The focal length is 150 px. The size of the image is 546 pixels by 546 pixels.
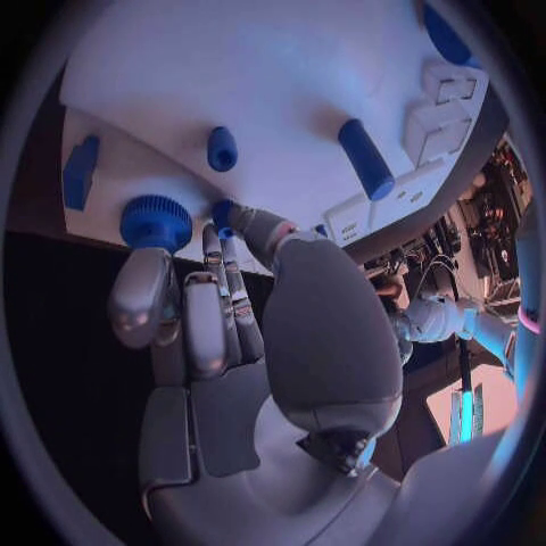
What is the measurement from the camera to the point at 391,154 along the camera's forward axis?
0.309 ft

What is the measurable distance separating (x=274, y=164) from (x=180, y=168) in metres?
0.06

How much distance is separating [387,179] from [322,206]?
10.4 centimetres

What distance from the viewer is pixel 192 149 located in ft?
0.21

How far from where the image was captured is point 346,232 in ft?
0.72

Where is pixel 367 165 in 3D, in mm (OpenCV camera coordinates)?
(50, -43, 60)

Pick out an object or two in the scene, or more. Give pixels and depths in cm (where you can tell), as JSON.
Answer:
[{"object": "blue gear", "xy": [156, 222], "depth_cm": 9.2}, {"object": "board", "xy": [286, 81]}, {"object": "blue cylinder", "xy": [367, 160], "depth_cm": 6.0}, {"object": "blue peg", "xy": [223, 149], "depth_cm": 5.4}]

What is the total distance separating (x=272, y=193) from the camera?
4.52 inches

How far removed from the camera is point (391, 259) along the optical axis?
47.87 inches

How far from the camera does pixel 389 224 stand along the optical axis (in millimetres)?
254

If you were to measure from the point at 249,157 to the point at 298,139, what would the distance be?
0.03 m

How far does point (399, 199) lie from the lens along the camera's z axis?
16.4 centimetres

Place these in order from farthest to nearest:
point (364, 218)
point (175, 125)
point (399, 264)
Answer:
point (399, 264)
point (364, 218)
point (175, 125)

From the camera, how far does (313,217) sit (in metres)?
0.17

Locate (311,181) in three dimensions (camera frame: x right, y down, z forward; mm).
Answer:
(33, -58, 110)

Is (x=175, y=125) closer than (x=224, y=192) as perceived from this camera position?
Yes

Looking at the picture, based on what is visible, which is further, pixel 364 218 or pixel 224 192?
pixel 364 218

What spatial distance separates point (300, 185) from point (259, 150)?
1.97 inches
